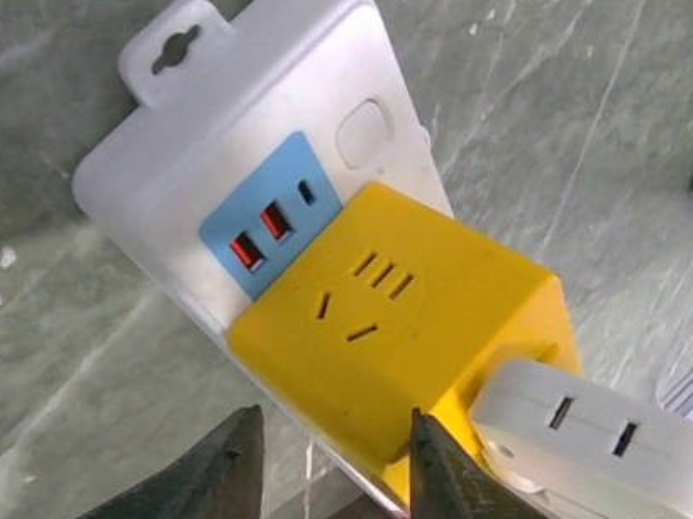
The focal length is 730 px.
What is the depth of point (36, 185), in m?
0.161
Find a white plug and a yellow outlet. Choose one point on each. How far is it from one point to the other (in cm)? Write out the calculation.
White plug: pixel (619, 468), depth ≈ 13.4 cm
Yellow outlet: pixel (405, 304), depth ≈ 16.6 cm
Offset in the image plane ≈ 4.9 cm
Depth offset = 16.6 - 13.4 = 3.2 cm
Distance = sqrt(offset in the image plane^2 + depth offset^2) = sqrt(4.9^2 + 3.2^2) = 5.9 cm
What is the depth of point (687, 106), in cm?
43.7
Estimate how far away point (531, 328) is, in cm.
16.3
